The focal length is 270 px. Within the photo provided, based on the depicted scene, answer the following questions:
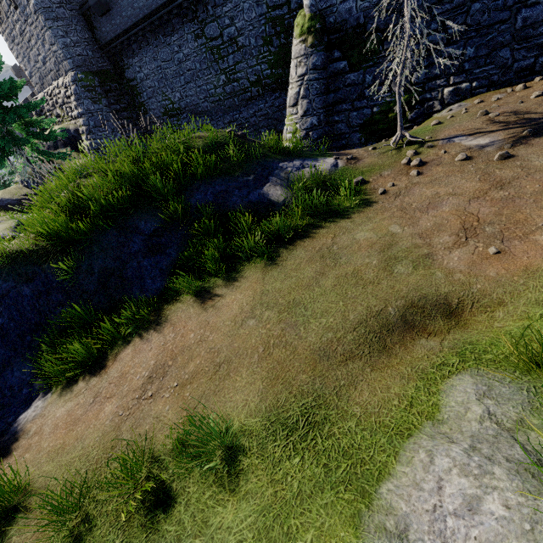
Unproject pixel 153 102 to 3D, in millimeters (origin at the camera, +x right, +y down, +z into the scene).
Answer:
(-10299, -14729, 23625)

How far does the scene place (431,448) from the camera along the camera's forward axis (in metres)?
2.73

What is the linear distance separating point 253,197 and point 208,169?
6.27ft

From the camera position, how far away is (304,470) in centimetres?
324

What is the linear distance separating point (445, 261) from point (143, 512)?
6.16 metres

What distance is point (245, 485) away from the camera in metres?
3.44

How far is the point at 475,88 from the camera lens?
35.0ft

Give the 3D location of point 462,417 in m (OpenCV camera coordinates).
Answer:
(2.08, 1.59, 2.95)

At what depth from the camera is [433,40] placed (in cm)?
1056

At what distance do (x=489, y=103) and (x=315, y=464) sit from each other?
12.9 metres

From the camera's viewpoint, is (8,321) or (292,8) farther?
(292,8)

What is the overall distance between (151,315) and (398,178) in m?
7.77

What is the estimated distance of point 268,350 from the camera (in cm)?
483

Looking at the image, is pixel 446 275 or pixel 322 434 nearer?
pixel 322 434

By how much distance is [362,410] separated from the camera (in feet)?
11.8

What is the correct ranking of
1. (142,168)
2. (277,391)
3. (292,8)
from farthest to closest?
(292,8) → (142,168) → (277,391)

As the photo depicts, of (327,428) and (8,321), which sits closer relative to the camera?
(327,428)

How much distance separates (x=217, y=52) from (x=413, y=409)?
22856 millimetres

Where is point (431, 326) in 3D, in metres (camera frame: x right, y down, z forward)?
(2.55, 0.87, 4.33)

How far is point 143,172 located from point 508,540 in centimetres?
981

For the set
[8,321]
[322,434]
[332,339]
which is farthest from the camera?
[8,321]

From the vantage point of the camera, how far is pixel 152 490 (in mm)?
3920

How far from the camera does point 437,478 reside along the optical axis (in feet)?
8.29
